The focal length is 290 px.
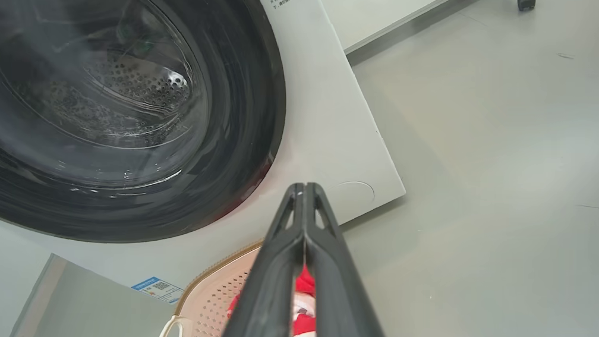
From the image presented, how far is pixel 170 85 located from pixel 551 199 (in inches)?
24.00

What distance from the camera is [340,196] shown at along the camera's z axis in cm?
54.0

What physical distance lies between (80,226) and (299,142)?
1.211ft

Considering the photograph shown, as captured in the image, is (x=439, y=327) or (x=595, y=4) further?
(x=595, y=4)

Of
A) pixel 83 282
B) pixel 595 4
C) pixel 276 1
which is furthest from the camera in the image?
pixel 83 282

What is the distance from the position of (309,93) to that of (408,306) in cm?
36.8

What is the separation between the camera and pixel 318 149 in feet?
1.542

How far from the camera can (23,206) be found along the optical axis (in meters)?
0.438

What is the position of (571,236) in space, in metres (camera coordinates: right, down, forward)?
(0.400, 0.100, 0.393)

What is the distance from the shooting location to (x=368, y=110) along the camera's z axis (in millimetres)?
447

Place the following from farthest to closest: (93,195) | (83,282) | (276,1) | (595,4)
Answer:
(83,282) > (595,4) > (93,195) > (276,1)

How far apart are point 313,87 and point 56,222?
44.3 cm

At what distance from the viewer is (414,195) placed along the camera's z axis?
586 millimetres

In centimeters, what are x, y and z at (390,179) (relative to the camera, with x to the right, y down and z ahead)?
(17.0, 2.1, 53.9)

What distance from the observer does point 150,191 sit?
460mm

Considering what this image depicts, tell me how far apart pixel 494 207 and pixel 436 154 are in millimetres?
177

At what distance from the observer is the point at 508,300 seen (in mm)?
385

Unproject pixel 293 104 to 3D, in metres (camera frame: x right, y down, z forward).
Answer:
(-0.008, -0.090, 0.417)

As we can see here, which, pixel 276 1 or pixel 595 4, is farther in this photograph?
pixel 595 4

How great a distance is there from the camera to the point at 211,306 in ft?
1.794

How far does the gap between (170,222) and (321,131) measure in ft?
0.923

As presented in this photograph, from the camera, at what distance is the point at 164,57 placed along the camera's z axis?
0.399 metres
